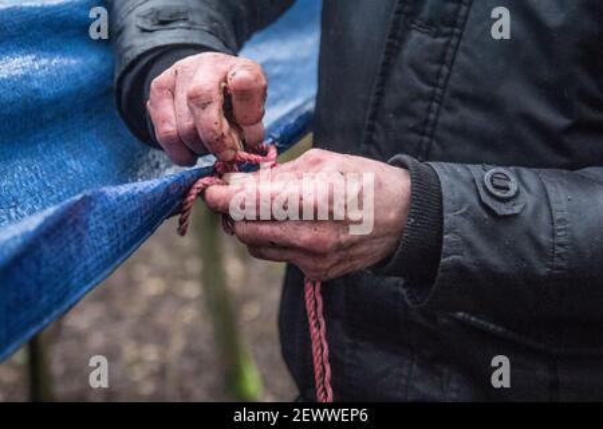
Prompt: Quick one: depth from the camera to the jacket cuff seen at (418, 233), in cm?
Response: 92.2 cm.

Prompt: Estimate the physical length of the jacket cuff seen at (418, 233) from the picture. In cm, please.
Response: 12.0 cm.

